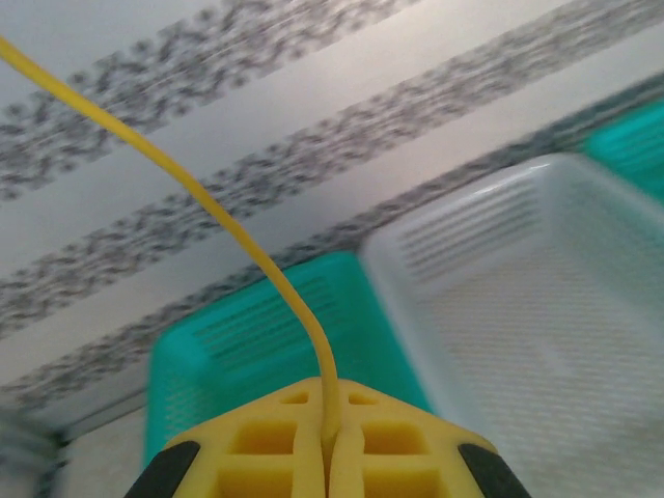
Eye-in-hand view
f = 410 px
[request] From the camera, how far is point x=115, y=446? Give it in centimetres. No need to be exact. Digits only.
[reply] 53
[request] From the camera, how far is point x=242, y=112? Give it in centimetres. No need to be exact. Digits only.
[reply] 39
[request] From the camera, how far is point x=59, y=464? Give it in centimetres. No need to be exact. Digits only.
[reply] 56
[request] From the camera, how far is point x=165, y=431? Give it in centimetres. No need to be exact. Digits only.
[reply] 40
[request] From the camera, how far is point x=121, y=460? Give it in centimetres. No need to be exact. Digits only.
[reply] 51
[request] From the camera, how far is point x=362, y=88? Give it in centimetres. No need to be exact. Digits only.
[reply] 41
